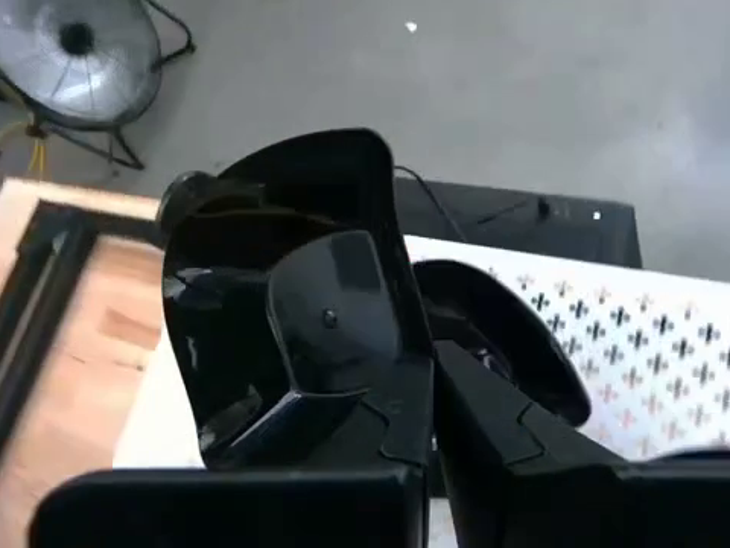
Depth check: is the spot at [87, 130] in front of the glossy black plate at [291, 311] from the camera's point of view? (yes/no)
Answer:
No
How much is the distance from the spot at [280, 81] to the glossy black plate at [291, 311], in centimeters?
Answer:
I'd say 172.7 centimeters.
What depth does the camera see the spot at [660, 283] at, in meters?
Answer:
Approximately 0.193 meters.
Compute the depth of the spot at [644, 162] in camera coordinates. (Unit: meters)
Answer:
I'd say 1.185 meters.
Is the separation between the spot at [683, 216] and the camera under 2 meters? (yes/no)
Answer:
Yes
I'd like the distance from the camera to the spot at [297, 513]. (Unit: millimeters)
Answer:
I'd say 35 millimeters.
